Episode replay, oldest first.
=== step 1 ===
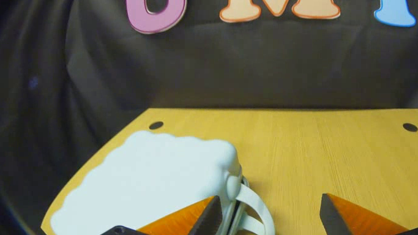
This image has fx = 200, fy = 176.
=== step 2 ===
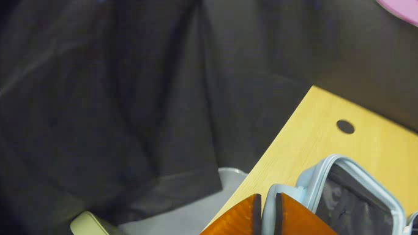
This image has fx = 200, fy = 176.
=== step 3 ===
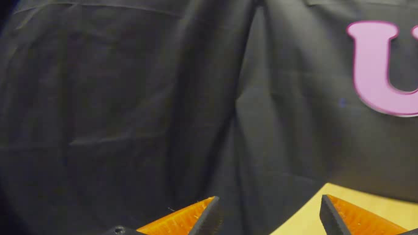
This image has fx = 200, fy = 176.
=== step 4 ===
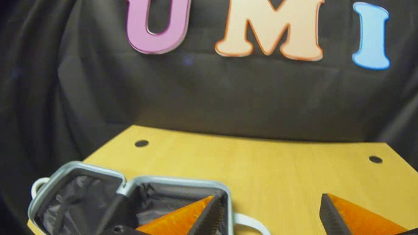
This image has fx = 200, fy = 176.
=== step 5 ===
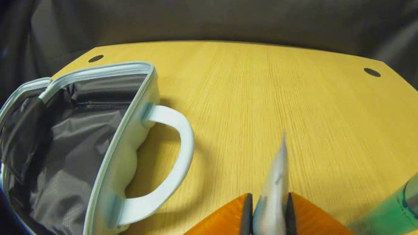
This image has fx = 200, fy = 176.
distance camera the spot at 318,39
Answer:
18.3 inches or so.
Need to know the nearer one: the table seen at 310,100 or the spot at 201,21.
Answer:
The table seen at 310,100, by the look of it.
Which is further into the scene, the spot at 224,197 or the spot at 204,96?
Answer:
The spot at 204,96 sits farther back.
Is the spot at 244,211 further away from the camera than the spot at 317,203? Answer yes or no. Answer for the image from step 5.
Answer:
no
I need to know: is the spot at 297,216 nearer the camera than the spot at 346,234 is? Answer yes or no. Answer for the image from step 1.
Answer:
no
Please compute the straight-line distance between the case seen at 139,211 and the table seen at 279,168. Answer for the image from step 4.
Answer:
Approximately 15.4 inches.
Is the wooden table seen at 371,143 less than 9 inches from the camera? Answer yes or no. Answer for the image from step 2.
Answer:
no
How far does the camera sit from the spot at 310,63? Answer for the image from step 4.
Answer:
Estimated at 21.4 inches.
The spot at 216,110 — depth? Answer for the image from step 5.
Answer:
11.5 inches or so.
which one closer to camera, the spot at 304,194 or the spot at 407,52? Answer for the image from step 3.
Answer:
The spot at 407,52 is nearer.
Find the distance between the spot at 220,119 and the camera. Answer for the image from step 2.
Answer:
32.5 inches, roughly.
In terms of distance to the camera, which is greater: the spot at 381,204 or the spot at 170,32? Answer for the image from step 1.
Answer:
The spot at 170,32 is further away.
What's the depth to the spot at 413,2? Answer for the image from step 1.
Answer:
Around 9.8 inches.
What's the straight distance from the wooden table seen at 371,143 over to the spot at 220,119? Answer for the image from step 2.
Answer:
22.9 inches
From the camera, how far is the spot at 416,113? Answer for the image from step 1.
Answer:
I'd say 16.2 inches.
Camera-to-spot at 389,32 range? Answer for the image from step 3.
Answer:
I'd say 12.4 inches.
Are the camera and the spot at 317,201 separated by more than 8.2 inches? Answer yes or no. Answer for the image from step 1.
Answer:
yes
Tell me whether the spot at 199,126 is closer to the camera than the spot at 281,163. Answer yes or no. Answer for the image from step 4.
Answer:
no
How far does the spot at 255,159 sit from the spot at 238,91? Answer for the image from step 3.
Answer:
I'd say 12.1 inches.
